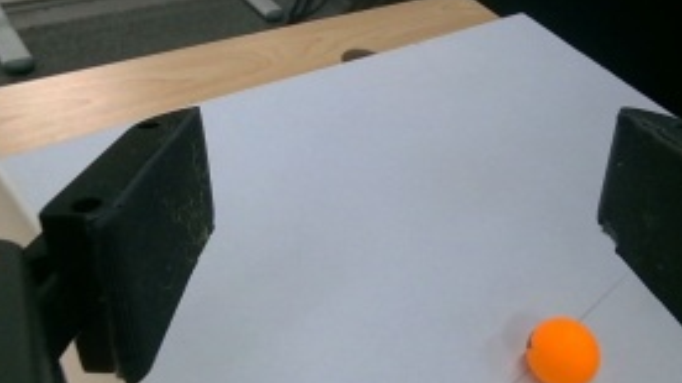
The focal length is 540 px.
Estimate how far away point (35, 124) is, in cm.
39.6
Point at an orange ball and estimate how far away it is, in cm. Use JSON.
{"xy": [564, 344], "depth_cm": 29.5}
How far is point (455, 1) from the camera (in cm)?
72.6
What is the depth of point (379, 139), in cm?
44.2
